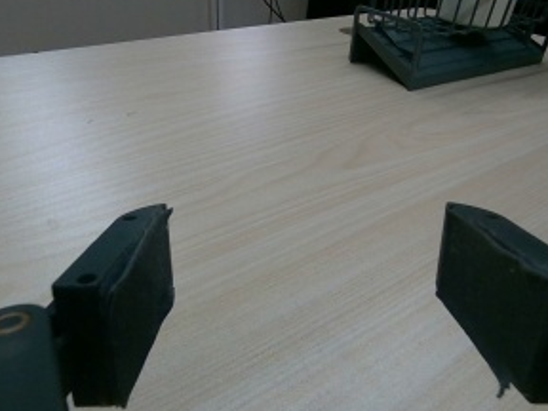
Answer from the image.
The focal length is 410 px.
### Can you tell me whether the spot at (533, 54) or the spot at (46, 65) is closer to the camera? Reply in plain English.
Weighing the spot at (533, 54) against the spot at (46, 65) for camera distance, the nearer is the spot at (46, 65).

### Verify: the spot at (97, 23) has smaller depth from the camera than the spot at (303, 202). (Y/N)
N

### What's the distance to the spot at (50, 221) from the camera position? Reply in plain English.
Measured from the camera, the spot at (50, 221) is 240 mm away.

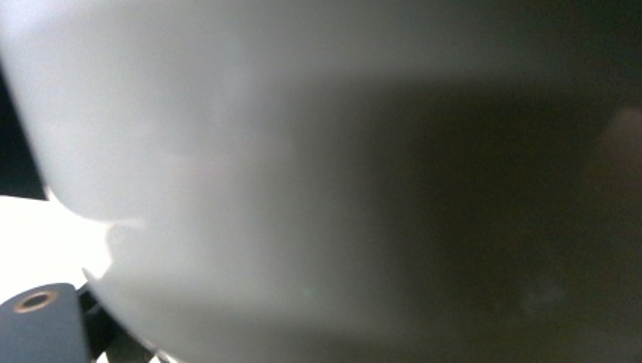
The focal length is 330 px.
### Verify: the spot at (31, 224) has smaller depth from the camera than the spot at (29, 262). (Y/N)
N

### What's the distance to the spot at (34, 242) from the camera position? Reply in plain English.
Measured from the camera, the spot at (34, 242) is 388 mm away.

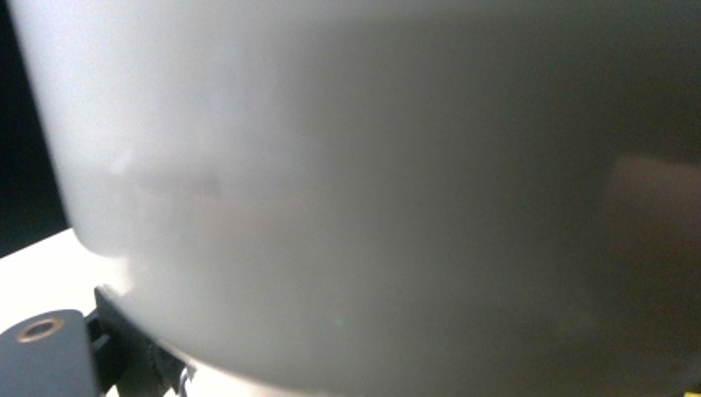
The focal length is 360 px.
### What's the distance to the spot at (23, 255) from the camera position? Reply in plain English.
Measured from the camera, the spot at (23, 255) is 524 mm away.

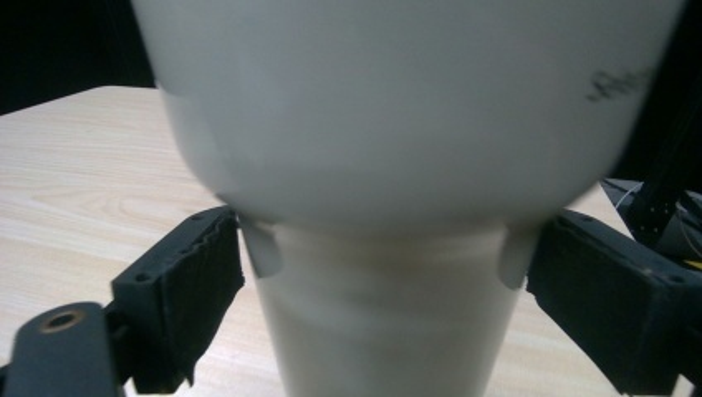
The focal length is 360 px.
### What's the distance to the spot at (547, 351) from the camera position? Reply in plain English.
Measured from the camera, the spot at (547, 351) is 195 mm away.

